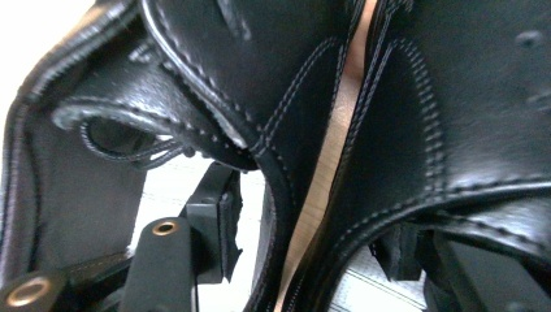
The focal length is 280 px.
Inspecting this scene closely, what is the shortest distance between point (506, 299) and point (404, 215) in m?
0.021

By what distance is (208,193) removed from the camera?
0.252 feet

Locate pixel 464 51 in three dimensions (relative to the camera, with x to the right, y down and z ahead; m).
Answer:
(0.045, -0.025, 0.067)

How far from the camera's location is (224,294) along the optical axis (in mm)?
151

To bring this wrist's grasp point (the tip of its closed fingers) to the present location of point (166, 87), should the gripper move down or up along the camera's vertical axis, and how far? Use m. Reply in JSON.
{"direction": "up", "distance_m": 0.022}

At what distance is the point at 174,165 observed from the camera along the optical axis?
15.9 centimetres

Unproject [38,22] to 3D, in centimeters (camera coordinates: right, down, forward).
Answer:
(-14.9, -8.5, 17.7)

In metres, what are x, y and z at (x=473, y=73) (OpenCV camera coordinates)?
(0.045, -0.019, 0.064)

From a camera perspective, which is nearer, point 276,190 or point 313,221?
point 276,190

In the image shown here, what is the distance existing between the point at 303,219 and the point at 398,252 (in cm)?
7.6

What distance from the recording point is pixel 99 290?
2.42 inches

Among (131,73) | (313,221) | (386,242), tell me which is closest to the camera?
(131,73)

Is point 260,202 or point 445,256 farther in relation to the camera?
point 260,202

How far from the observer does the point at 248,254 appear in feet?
0.486

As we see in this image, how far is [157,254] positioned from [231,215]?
0.076 feet

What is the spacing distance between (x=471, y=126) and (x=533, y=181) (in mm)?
15

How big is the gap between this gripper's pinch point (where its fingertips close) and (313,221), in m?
0.045

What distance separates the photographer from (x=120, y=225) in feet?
0.464

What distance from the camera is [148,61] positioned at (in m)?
0.055

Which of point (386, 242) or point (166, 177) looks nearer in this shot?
point (386, 242)

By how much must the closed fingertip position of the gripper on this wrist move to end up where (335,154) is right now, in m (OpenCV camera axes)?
(0.023, -0.010, 0.034)

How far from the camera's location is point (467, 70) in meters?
0.065

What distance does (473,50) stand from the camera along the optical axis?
6.5 centimetres

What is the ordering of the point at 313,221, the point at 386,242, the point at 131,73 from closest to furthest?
the point at 131,73, the point at 386,242, the point at 313,221

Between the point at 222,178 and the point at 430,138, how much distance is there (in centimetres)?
5.6

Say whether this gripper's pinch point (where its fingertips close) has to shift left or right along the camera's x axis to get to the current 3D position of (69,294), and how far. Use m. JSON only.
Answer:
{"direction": "left", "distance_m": 0.050}

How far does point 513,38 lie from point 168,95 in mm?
75
